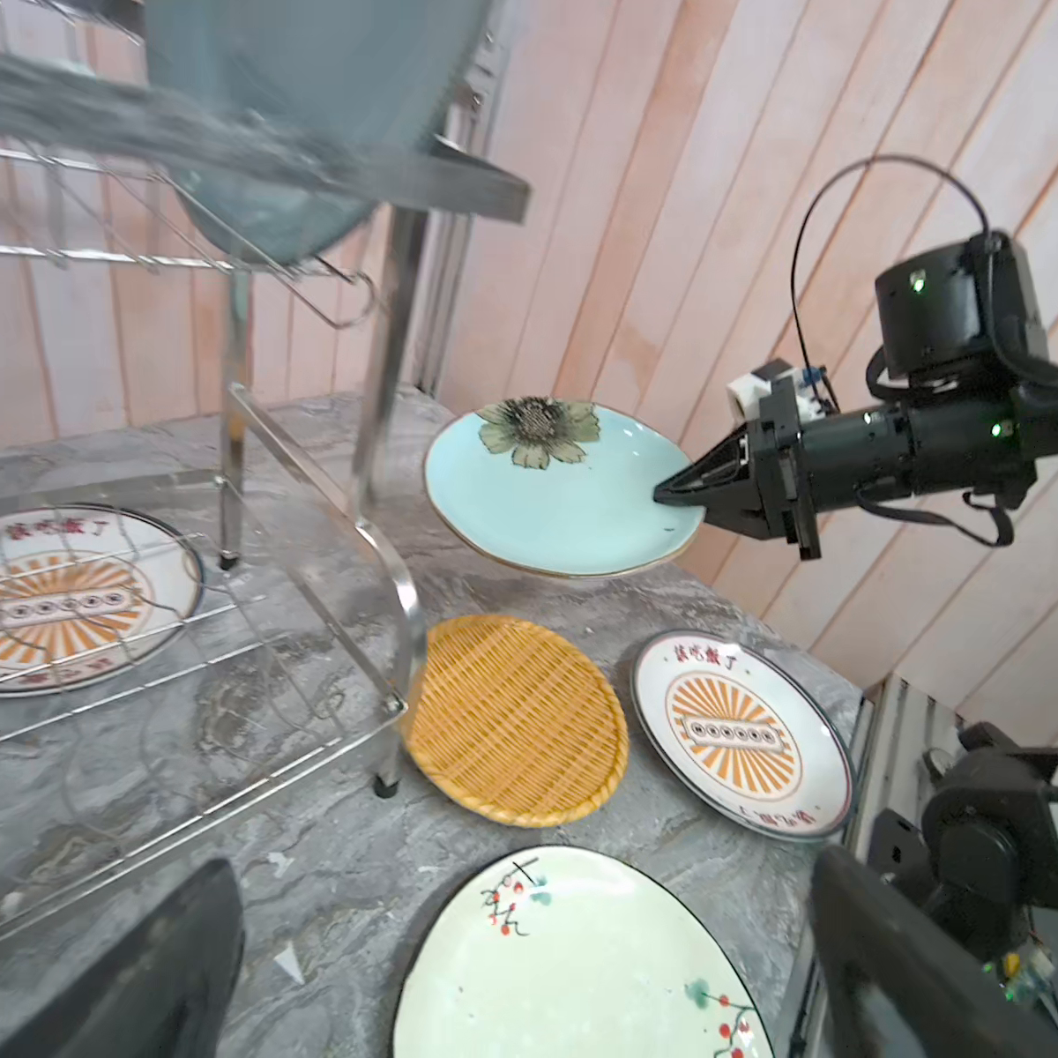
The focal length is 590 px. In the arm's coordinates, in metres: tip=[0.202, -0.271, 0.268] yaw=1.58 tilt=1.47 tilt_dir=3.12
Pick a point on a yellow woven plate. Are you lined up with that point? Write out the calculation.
Yellow woven plate: at (514, 725)
Where the gripper would land if lowered vertically: below the picture
Offset right in the picture ≈ 0.065 m
Offset up in the picture ≈ 0.255 m
Picture right, in the arm's axes = (cos(yaw), sin(yaw)) = (cos(1.58), sin(1.58)) = (-0.009, 1.000)
Picture up, in the arm's axes = (-sin(yaw), cos(yaw)) = (-1.000, -0.009)
Move = offset right × picture right + offset up × picture up = 0.065 × (-0.009, 1.000) + 0.255 × (-1.000, -0.009) = (-0.256, 0.063) m
Target = tip + move = (0.202, -0.271) + (-0.256, 0.063) = (-0.054, -0.208) m
Length of the move = √((-0.256)² + 0.063²) = 0.264 m
Lined up (within 0.02 m)? 0.264 ≥ 0.02, so no
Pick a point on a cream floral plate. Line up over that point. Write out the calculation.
Cream floral plate: at (567, 960)
Where the gripper would land if lowered vertically: below the picture
Offset right in the picture ≈ 0.098 m
Offset up in the picture ≈ 0.109 m
Picture right, in the arm's axes = (cos(yaw), sin(yaw)) = (cos(1.58), sin(1.58)) = (-0.009, 1.000)
Picture up, in the arm's axes = (-sin(yaw), cos(yaw)) = (-1.000, -0.009)
Move = offset right × picture right + offset up × picture up = 0.098 × (-0.009, 1.000) + 0.109 × (-1.000, -0.009) = (-0.110, 0.097) m
Target = tip + move = (0.202, -0.271) + (-0.110, 0.097) = (0.092, -0.174) m
Length of the move = √((-0.110)² + 0.097²) = 0.147 m
Lined up already (within 0.02 m)? 0.147 ≥ 0.02, so no
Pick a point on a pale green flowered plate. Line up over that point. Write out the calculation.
Pale green flowered plate: at (543, 472)
Where the gripper would land if lowered vertically: below the picture
Offset right in the picture ≈ 0.048 m
Offset up in the picture ≈ 0.360 m
Picture right, in the arm's axes = (cos(yaw), sin(yaw)) = (cos(1.58), sin(1.58)) = (-0.009, 1.000)
Picture up, in the arm's axes = (-sin(yaw), cos(yaw)) = (-1.000, -0.009)
Move = offset right × picture right + offset up × picture up = 0.048 × (-0.009, 1.000) + 0.360 × (-1.000, -0.009) = (-0.360, 0.045) m
Target = tip + move = (0.202, -0.271) + (-0.360, 0.045) = (-0.158, -0.226) m
Length of the move = √((-0.360)² + 0.045²) = 0.363 m
Lined up already (within 0.02 m)? 0.363 ≥ 0.02, so no
